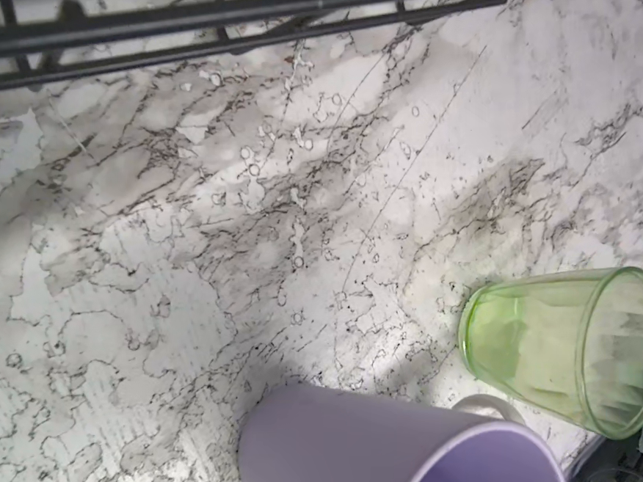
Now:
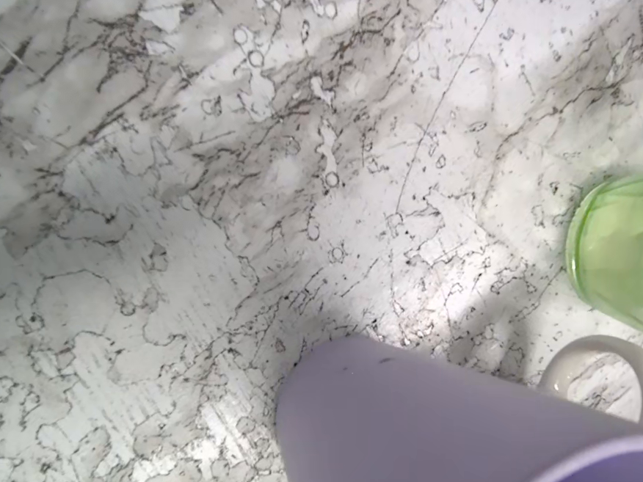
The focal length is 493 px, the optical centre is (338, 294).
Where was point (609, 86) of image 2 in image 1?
[489, 220]
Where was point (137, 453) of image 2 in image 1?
[122, 468]
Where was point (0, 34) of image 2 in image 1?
[73, 128]
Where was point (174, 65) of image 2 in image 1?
[196, 167]
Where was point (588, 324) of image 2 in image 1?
[473, 389]
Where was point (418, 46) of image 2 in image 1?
[365, 176]
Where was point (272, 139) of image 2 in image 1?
[259, 227]
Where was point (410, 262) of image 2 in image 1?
[349, 329]
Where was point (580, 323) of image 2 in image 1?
[467, 388]
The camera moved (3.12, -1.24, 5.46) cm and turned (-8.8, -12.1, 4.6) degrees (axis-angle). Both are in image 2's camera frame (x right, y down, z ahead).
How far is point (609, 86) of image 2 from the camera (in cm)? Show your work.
Same point in image 1: (489, 220)
Lens distortion: small, but non-square pixels can throw off triangulation
Depth by eye ≈ 22.4 cm
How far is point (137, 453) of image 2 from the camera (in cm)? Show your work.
Same point in image 1: (122, 468)
Lens distortion: small, but non-square pixels can throw off triangulation
Depth by eye ≈ 17.5 cm
